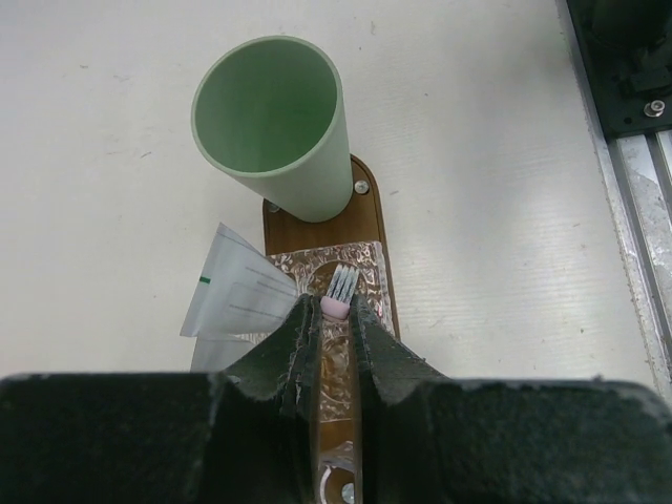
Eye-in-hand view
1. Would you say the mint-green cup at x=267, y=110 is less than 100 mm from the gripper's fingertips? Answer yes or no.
No
